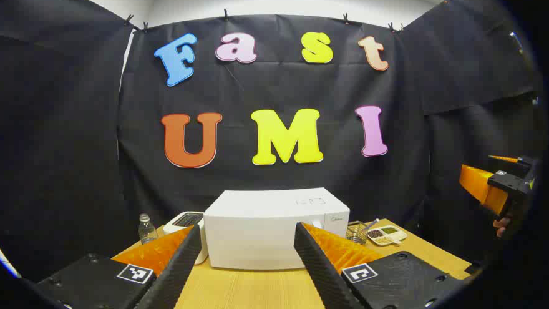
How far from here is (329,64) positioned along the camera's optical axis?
0.942m

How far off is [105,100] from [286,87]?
89.7cm

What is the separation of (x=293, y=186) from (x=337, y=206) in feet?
1.407

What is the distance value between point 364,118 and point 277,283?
2.862ft

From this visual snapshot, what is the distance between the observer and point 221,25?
2.881ft

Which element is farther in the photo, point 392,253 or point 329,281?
point 392,253

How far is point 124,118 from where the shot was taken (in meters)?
0.746

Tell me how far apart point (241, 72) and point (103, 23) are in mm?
876

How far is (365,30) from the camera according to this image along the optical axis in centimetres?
95.1

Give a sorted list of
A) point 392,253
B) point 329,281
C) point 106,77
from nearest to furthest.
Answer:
1. point 329,281
2. point 392,253
3. point 106,77

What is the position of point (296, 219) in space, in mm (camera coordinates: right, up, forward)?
(56, -182, 469)

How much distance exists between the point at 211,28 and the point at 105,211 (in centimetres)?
122.5

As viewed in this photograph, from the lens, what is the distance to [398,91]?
3.049ft

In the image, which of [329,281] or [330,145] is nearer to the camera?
[329,281]

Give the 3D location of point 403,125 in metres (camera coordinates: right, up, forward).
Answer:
(0.719, 0.161, 0.919)

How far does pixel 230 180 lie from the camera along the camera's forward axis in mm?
888

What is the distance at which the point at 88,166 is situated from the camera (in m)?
0.572

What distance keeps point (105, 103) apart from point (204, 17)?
0.824 meters

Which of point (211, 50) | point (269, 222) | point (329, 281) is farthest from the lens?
point (211, 50)

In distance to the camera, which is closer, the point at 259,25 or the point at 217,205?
the point at 217,205

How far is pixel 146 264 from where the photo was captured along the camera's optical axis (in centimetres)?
7.9

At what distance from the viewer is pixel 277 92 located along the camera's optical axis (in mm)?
919

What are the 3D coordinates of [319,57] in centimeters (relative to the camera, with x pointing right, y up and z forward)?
(26.1, 58.3, 94.2)
